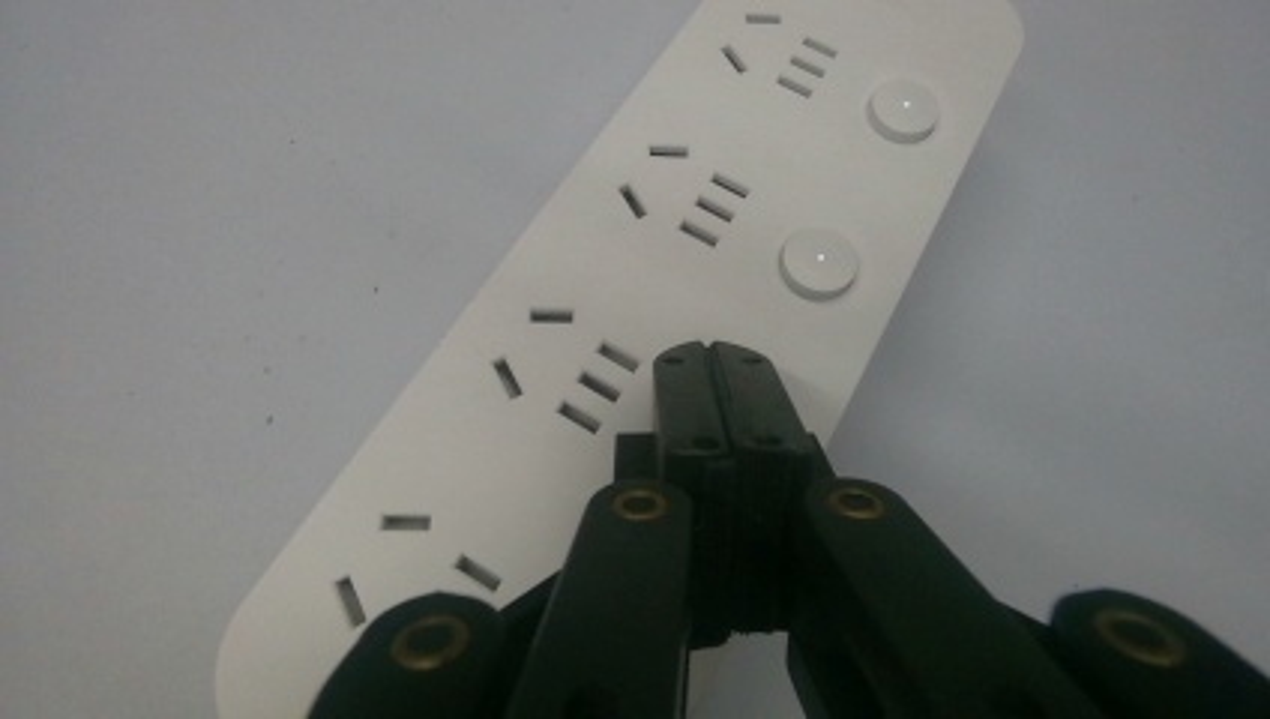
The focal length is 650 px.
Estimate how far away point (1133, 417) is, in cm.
14.7
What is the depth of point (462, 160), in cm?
16.2
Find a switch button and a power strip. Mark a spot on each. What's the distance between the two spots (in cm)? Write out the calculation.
Switch button: pixel (819, 265), depth: about 11.9 cm
Power strip: pixel (600, 271), depth: about 11.8 cm
Offset in the image plane: about 4.0 cm
Depth offset = 11.9 - 11.8 = 0.1 cm
Straight-line distance = sqrt(offset in the image plane^2 + depth offset^2) = sqrt(4.0^2 + 0.1^2) = 4.0 cm
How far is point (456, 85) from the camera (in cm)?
17.0
